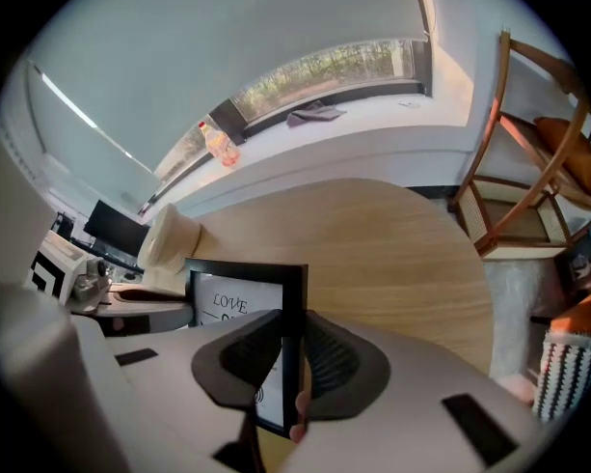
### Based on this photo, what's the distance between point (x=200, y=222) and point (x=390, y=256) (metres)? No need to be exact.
Roughly 0.45 metres.

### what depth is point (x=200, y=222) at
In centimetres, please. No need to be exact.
Roughly 38 centimetres from the viewpoint.

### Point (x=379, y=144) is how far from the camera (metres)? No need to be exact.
Maybe 0.40 metres.

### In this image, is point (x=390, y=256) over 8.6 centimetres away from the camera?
yes

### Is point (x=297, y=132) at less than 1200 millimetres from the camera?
yes

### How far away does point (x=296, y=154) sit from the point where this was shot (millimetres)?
Roughly 497 millimetres from the viewpoint.

